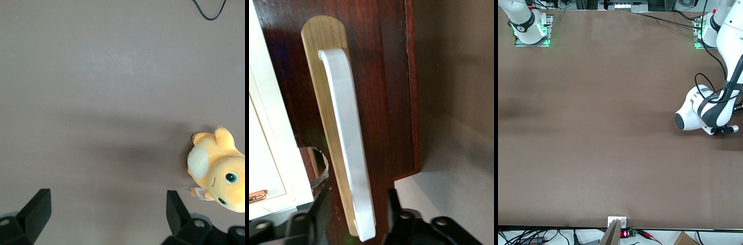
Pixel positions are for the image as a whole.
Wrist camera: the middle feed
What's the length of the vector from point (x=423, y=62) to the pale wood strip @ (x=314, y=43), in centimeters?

My estimate is 20.9 cm.

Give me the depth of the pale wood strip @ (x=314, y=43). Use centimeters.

Approximately 12.9 cm.

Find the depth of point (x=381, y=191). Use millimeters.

184 mm or so.

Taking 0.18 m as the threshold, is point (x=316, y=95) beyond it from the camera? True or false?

false

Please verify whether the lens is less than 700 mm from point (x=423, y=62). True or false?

true

